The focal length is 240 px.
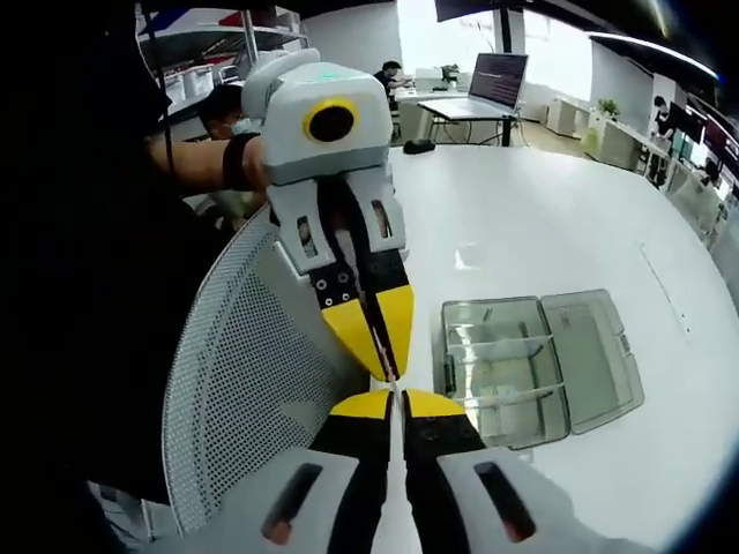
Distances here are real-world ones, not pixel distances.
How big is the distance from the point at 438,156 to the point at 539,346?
0.594m

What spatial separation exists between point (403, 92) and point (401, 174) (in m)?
2.201

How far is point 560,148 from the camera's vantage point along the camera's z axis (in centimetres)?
256.3

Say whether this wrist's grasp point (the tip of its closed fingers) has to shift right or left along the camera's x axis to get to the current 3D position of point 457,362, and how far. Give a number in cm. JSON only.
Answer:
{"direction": "right", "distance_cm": 6.7}

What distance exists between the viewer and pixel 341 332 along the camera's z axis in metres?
0.116

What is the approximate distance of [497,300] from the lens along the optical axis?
253 mm

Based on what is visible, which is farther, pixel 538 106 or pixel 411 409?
pixel 538 106

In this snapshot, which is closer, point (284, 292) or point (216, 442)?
point (216, 442)

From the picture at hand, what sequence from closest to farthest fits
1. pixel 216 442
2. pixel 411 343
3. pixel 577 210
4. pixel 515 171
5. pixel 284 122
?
pixel 284 122 → pixel 216 442 → pixel 411 343 → pixel 577 210 → pixel 515 171

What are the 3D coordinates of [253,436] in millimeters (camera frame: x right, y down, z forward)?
(-115, 132, 153)

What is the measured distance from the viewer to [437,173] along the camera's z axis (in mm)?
552

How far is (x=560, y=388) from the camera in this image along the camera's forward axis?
17.5 centimetres

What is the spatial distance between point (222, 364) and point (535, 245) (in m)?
0.456

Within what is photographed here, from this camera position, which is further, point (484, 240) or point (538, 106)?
point (538, 106)

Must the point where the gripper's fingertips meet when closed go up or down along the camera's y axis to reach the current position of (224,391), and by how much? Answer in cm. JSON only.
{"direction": "down", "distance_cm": 3.3}

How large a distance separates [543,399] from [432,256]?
0.840 ft

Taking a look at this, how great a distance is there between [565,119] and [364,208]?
16.294ft

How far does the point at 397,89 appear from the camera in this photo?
227.4cm

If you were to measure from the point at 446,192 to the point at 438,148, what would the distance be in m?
0.295

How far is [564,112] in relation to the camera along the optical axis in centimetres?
263.6

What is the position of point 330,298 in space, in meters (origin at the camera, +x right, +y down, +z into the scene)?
(-0.029, 0.008, 0.119)

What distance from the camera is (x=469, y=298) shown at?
31.3cm

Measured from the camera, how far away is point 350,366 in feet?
0.934

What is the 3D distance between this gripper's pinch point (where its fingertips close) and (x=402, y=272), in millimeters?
60

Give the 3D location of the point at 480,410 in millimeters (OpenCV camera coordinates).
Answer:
(97, 135, 219)

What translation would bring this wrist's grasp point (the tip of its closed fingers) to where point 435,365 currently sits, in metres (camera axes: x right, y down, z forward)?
(0.042, 0.039, 0.133)

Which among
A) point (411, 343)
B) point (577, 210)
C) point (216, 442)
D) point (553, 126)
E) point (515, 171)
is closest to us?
point (216, 442)
